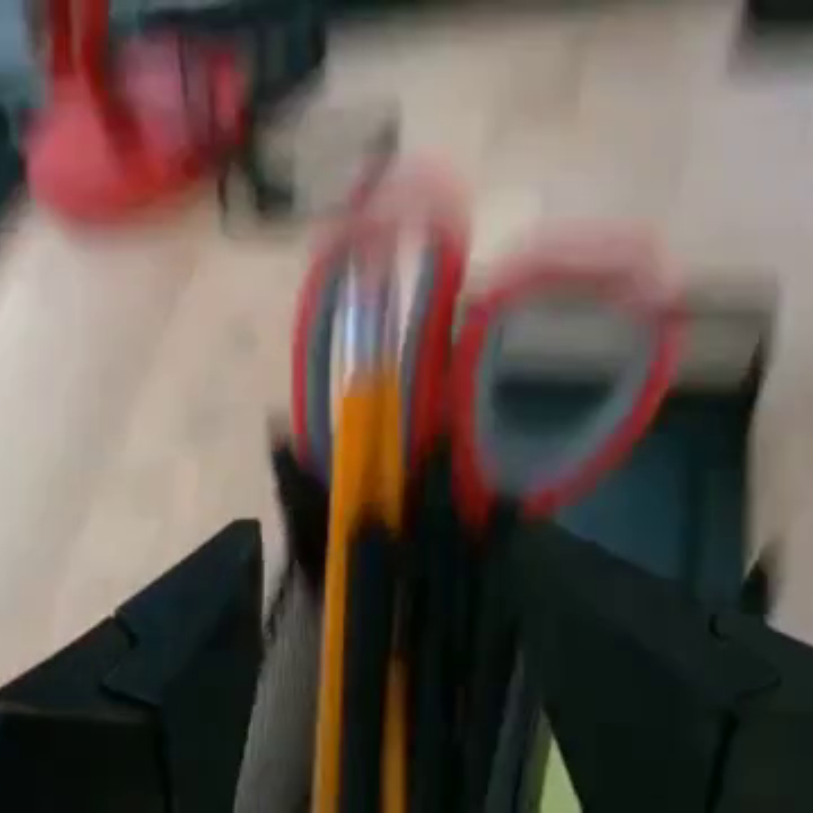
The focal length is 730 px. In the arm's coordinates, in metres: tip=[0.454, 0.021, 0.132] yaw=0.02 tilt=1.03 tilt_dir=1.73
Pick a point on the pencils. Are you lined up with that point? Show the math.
Pencils: pixel (353, 520)
Where the gripper would land if lowered straight down: (380, 541)
Error right in the image ≈ -0.003 m
Error up in the image ≈ 0.002 m
Image right, in the arm's axes = (cos(yaw), sin(yaw)) = (cos(0.02), sin(0.02)) = (1.000, 0.020)
Image up, in the arm's axes = (-sin(yaw), cos(yaw)) = (-0.020, 1.000)
Move = error right * image right + error up * image up = -0.003 * (1.000, 0.020) + 0.002 * (-0.020, 1.000) = (-0.003, 0.002) m
Target = tip + move = (0.454, 0.021) + (-0.003, 0.002) = (0.451, 0.023) m
Distance to move = sqrt((-0.003)^2 + 0.002^2) = 0.004 m
Lined up (within 0.02 m)? 0.004 < 0.02, so yes
